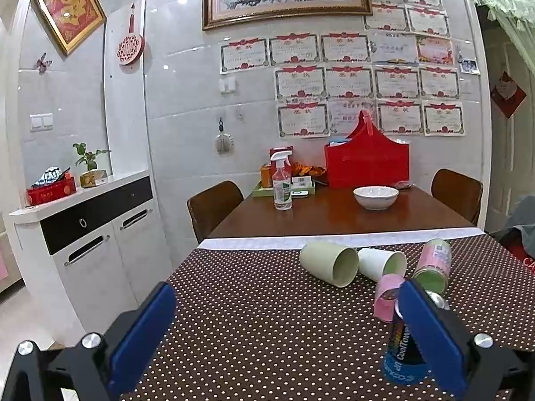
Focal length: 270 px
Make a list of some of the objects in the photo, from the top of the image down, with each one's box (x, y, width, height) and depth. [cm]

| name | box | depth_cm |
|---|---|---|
| red gift basket | [324, 111, 86, 77] | 125.1 |
| green potted plant | [73, 143, 37, 45] | 112.1 |
| clear spray bottle | [271, 151, 21, 59] | 101.7 |
| brown chair | [431, 169, 52, 56] | 101.7 |
| brown chair | [187, 181, 57, 63] | 107.0 |
| white bowl | [353, 186, 46, 25] | 90.2 |
| pink green can | [413, 239, 38, 55] | 40.6 |
| light green cup | [299, 241, 60, 47] | 53.1 |
| white paper cup | [358, 248, 49, 34] | 48.4 |
| pink cup | [374, 274, 30, 49] | 38.1 |
| blue black can | [382, 292, 66, 94] | 25.7 |

